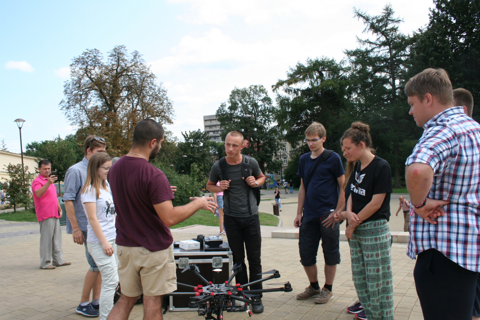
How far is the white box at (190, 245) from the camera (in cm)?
422.7
